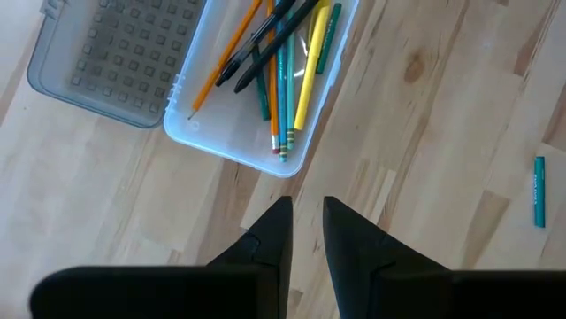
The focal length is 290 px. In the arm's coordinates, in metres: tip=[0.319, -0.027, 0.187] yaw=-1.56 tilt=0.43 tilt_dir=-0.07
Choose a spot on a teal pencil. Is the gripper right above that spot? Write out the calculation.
Teal pencil: at (292, 38)
Spot straight below the gripper: (289, 194)
Error right in the image: about 0.004 m
Error up in the image: about 0.159 m
Image right, in the arm's axes = (cos(yaw), sin(yaw)) = (cos(-1.56), sin(-1.56)) = (0.011, -1.000)
Image up, in the arm's axes = (-sin(yaw), cos(yaw)) = (1.000, 0.011)
Move = error right * image right + error up * image up = 0.004 * (0.011, -1.000) + 0.159 * (1.000, 0.011) = (0.159, -0.002) m
New position = tip + move = (0.319, -0.027) + (0.159, -0.002) = (0.478, -0.029) m
Length of the move = sqrt(0.159^2 + (-0.002)^2) = 0.159 m
Lined up (within 0.02 m)? 0.159 >= 0.02, so no
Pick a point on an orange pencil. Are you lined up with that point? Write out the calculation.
Orange pencil: at (248, 18)
Spot straight below the gripper: (289, 194)
Error right in the image: about -0.041 m
Error up in the image: about 0.178 m
Image right, in the arm's axes = (cos(yaw), sin(yaw)) = (cos(-1.56), sin(-1.56)) = (0.011, -1.000)
Image up, in the arm's axes = (-sin(yaw), cos(yaw)) = (1.000, 0.011)
Move = error right * image right + error up * image up = -0.041 * (0.011, -1.000) + 0.178 * (1.000, 0.011) = (0.178, 0.043) m
New position = tip + move = (0.319, -0.027) + (0.178, 0.043) = (0.497, 0.016) m
Length of the move = sqrt(0.178^2 + 0.043^2) = 0.183 m
Lined up (within 0.02 m)? 0.183 >= 0.02, so no
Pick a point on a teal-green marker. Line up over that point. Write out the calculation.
Teal-green marker: at (539, 190)
Spot straight below the gripper: (289, 194)
Error right in the image: about 0.268 m
Error up in the image: about 0.003 m
Image right, in the arm's axes = (cos(yaw), sin(yaw)) = (cos(-1.56), sin(-1.56)) = (0.011, -1.000)
Image up, in the arm's axes = (-sin(yaw), cos(yaw)) = (1.000, 0.011)
Move = error right * image right + error up * image up = 0.268 * (0.011, -1.000) + 0.003 * (1.000, 0.011) = (0.006, -0.268) m
New position = tip + move = (0.319, -0.027) + (0.006, -0.268) = (0.325, -0.295) m
Length of the move = sqrt(0.006^2 + (-0.268)^2) = 0.268 m
Lined up before moving (within 0.02 m)? 0.268 >= 0.02, so no
